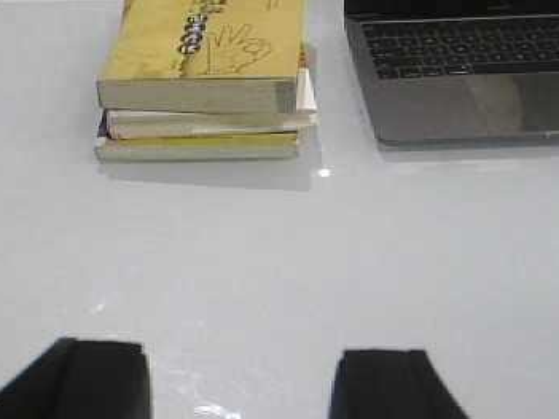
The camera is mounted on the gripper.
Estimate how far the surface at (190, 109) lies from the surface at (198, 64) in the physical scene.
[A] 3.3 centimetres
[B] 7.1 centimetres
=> A
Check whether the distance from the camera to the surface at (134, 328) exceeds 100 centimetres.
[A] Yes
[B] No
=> B
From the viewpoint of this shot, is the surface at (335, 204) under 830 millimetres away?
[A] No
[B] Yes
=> B
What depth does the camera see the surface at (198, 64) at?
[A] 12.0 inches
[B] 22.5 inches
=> B
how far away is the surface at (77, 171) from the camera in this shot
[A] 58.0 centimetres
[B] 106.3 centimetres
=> A
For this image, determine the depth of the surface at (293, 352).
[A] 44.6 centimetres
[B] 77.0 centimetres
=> A
